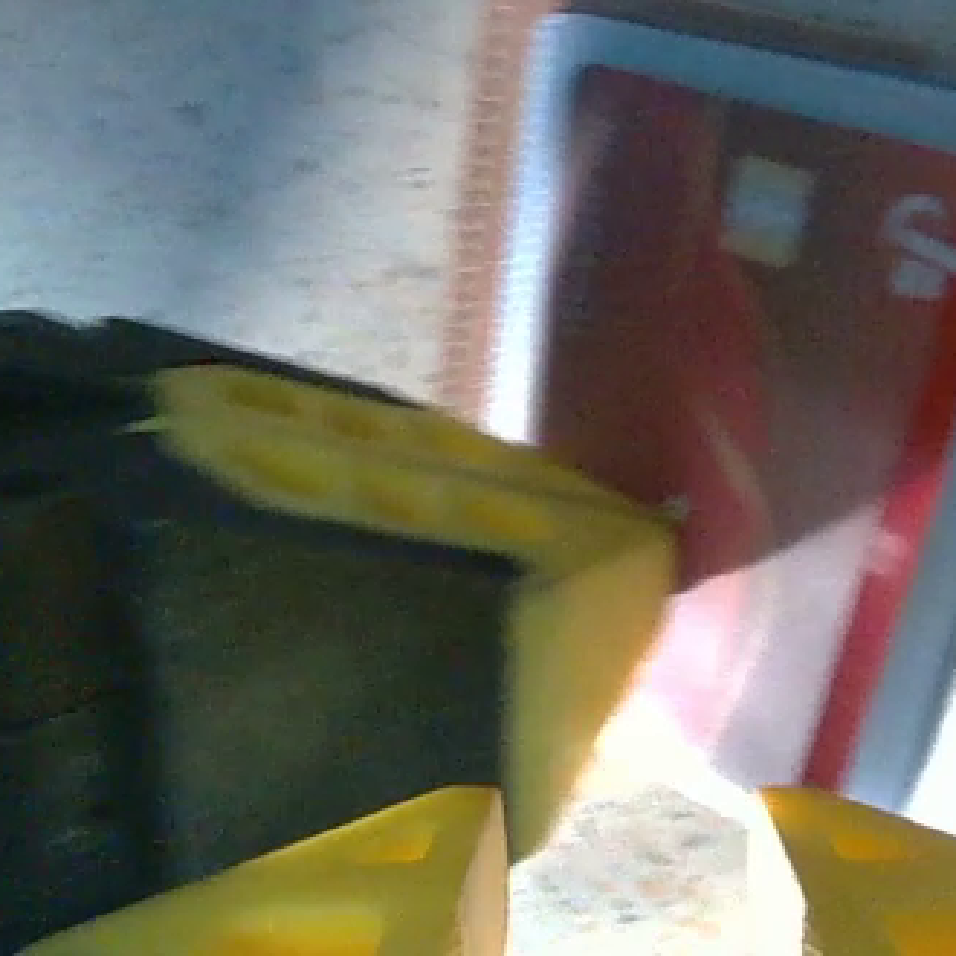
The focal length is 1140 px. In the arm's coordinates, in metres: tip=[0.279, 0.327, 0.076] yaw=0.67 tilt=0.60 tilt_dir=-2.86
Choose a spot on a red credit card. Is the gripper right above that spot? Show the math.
Red credit card: at (774, 288)
Spot straight below the gripper: (849, 629)
Gap right in the picture ≈ -0.010 m
Gap up in the picture ≈ 0.039 m
Picture right, in the arm's axes = (cos(yaw), sin(yaw)) = (cos(0.67), sin(0.67)) = (0.784, 0.621)
Picture up, in the arm's axes = (-sin(yaw), cos(yaw)) = (-0.621, 0.784)
Move = gap right · picture right + gap up · picture up = -0.010 · (0.784, 0.621) + 0.039 · (-0.621, 0.784) = (-0.032, 0.024) m
New position = tip + move = (0.279, 0.327) + (-0.032, 0.024) = (0.247, 0.351) m
Distance to move = √((-0.032)² + 0.024²) = 0.040 m
Lined up (within 0.02 m)? 0.040 ≥ 0.02, so no
